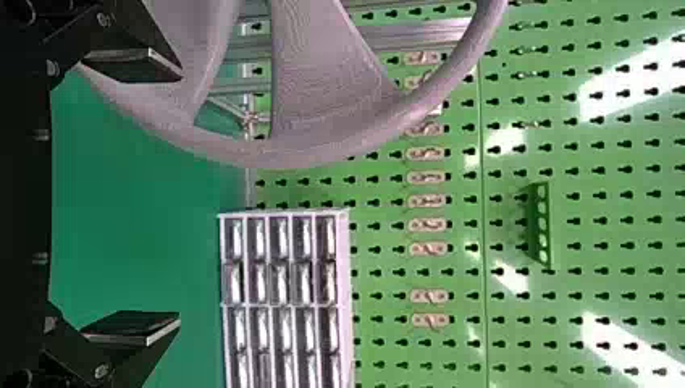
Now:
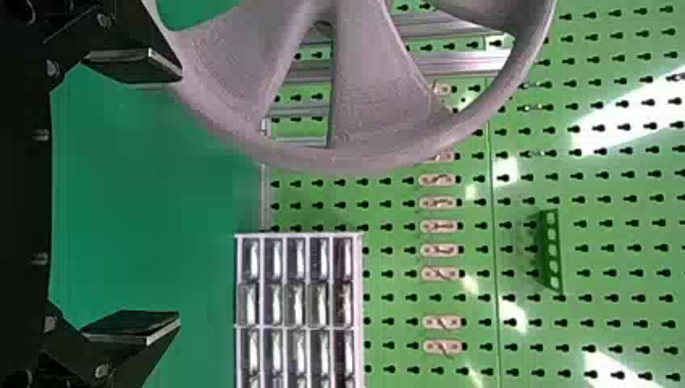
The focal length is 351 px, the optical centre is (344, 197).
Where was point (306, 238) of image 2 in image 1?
[288, 217]
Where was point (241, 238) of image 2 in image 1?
[223, 218]
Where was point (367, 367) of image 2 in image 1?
[356, 340]
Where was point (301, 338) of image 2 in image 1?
[286, 316]
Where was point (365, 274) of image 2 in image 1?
[353, 250]
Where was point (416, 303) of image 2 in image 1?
[403, 277]
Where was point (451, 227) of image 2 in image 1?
[439, 201]
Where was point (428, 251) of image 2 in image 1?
[416, 226]
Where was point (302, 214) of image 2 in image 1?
[288, 190]
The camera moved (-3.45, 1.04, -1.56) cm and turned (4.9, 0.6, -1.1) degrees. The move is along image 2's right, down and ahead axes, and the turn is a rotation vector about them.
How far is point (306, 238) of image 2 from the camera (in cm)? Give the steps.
Same point in image 1: (288, 217)
Lens distortion: small
With the camera's turn undone = (288, 217) rotated by (-4.9, -0.6, 1.1) degrees = (283, 246)
Shift in x = 283 − 306 = -23 px
Pixels from centre = 283 − 344 = -61 px
Depth = (focal length × move right − pixels from centre × move ahead) ÷ shift = (351 × (-3.45) − (-61) × (-1.56)) ÷ (-23) = (-1210.95 − 95.16) ÷ (-23) = -1306.11 ÷ (-23) = 56.8 cm
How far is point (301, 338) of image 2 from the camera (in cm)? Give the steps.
Same point in image 1: (286, 316)
Lens distortion: small
With the camera's turn undone = (286, 316) rotated by (-4.9, -0.6, 1.1) degrees = (278, 350)
Shift in x = 278 − 301 = -23 px
Pixels from centre = 278 − 344 = -66 px
Depth = (focal length × move right − pixels from centre × move ahead) ÷ shift = (351 × (-3.45) − (-66) × (-1.56)) ÷ (-23) = (-1210.95 − 102.96) ÷ (-23) = -1313.91 ÷ (-23) = 57.1 cm
